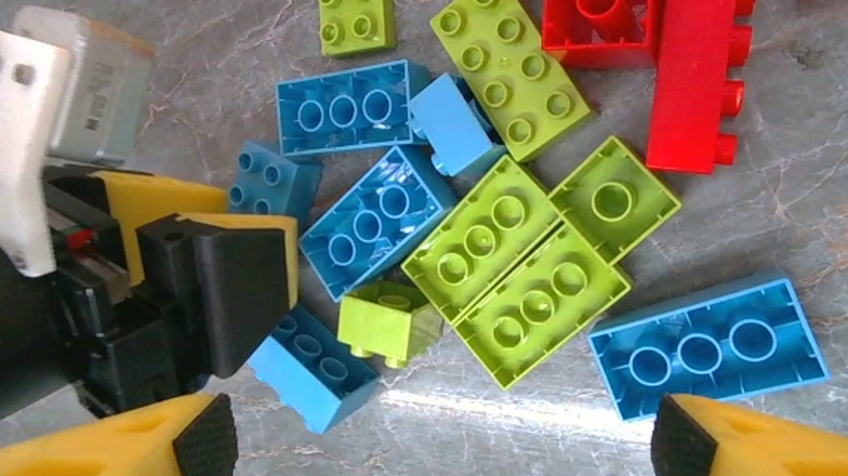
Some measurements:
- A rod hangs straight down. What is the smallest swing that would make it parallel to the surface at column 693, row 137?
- 89°
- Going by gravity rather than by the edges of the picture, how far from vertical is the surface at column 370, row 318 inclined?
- 84°
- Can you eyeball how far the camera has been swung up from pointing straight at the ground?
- 27°
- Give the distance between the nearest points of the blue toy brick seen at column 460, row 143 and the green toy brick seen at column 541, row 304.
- 0.032 meters
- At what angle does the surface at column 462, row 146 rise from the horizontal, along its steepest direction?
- 2°
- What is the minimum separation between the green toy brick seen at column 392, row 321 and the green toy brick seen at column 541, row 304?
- 0.010 meters
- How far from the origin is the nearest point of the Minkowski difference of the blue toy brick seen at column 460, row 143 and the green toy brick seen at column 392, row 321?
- 0.053 meters
